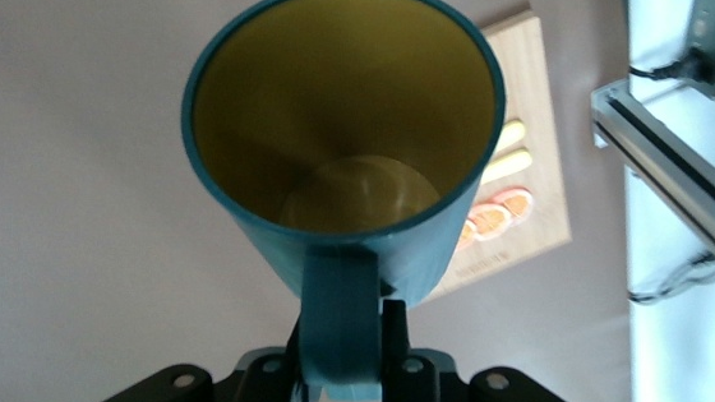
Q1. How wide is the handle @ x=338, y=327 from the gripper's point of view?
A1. 1.8 centimetres

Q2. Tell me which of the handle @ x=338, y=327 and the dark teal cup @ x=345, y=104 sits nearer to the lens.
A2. the handle

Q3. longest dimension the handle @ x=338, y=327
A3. 3.1 centimetres

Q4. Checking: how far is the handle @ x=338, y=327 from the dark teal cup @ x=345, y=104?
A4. 10.0 centimetres

